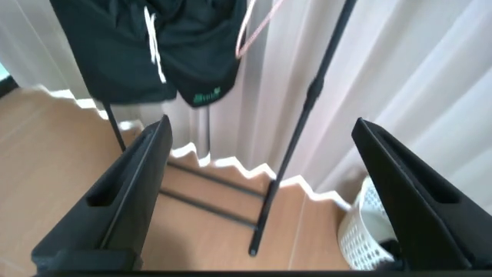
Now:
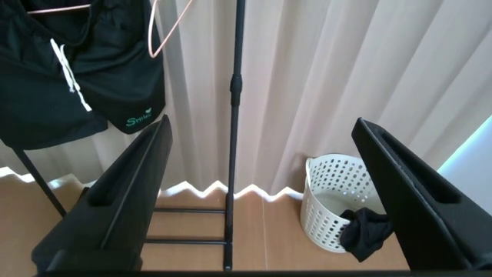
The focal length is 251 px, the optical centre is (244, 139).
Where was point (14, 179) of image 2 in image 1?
[94, 113]
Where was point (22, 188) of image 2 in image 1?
[98, 123]
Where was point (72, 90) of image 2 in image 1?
[153, 60]
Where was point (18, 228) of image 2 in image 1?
[90, 156]
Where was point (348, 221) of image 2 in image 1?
[391, 258]
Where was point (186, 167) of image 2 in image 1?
[239, 144]
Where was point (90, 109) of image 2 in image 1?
[164, 79]
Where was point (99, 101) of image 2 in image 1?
[174, 73]
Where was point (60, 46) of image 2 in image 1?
[151, 15]
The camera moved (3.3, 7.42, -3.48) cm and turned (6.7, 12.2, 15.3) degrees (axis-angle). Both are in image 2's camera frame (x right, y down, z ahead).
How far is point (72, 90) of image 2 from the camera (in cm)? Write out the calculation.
Same point in image 1: (153, 60)
Lens distortion: small
Without the rotation = (153, 60) rotated by (-6.7, -12.2, -15.3) degrees = (74, 120)
Shift in y = 120 - 90 = 30 px
Pixels from centre = 120 - 139 = -19 px
Depth = (focal length · move down - pixels from centre · move ahead) / shift = (251 · 7.42 - (-19) · (-3.48)) / 30 = (1862.42 - 66.12) / 30 = 1796.3 / 30 = 59.9 cm
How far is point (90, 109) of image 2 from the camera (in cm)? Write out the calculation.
Same point in image 1: (164, 79)
Lens distortion: small
Without the rotation = (164, 79) rotated by (-6.7, -12.2, -15.3) degrees = (92, 137)
Shift in y = 137 - 109 = 28 px
Pixels from centre = 137 - 139 = -2 px
Depth = (focal length · move down - pixels from centre · move ahead) / shift = (251 · 7.42 - (-2) · (-3.48)) / 28 = (1862.42 - 6.96) / 28 = 1855.46 / 28 = 66.3 cm
